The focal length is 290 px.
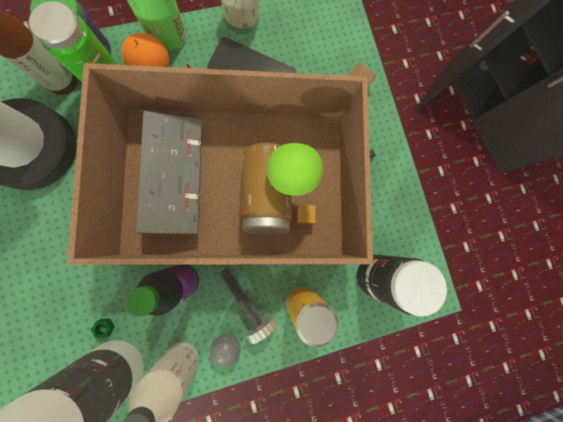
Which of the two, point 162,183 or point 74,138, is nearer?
point 162,183

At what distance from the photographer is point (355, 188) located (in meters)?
0.433

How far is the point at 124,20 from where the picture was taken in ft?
3.981

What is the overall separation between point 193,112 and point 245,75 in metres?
0.151

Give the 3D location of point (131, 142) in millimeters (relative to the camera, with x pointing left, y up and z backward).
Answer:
(252, 116, -489)

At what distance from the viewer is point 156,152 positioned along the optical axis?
17.05 inches

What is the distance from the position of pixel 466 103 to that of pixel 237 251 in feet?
4.338

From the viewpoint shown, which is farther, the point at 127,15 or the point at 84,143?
the point at 127,15

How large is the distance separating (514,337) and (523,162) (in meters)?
0.711

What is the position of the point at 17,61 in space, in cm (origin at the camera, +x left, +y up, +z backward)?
(36.4, 20.7, -40.1)

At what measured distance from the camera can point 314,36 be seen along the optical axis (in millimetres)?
539

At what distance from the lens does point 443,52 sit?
131.0cm

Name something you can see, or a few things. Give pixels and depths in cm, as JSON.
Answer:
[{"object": "jar", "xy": [261, 195], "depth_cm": 40.5}, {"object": "box", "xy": [169, 174], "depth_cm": 43.7}, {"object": "cube", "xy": [305, 214], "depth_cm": 46.8}]

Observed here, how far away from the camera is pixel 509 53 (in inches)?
44.56

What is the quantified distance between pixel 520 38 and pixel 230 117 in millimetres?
1317

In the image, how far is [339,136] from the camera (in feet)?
1.699

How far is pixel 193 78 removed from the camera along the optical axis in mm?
401

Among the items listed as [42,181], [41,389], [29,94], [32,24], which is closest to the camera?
[41,389]
